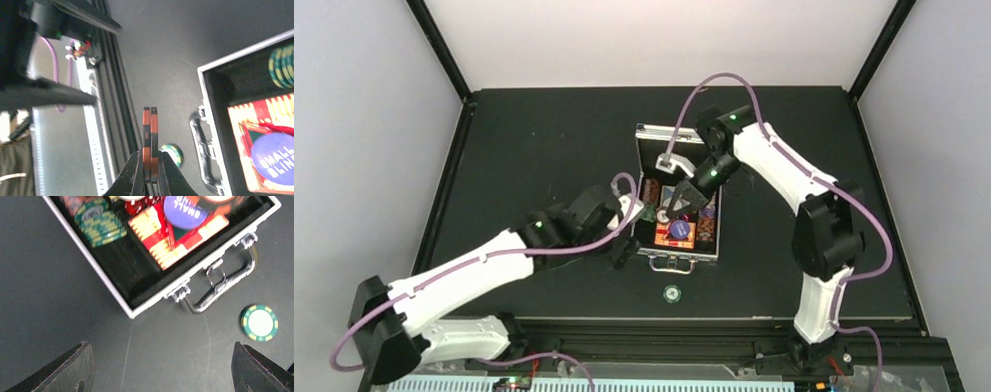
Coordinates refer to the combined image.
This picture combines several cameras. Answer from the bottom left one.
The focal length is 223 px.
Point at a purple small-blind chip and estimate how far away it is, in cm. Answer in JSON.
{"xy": [183, 205], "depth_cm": 22.9}
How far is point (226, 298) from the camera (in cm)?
25.3
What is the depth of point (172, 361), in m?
0.238
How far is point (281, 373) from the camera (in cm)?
6.5
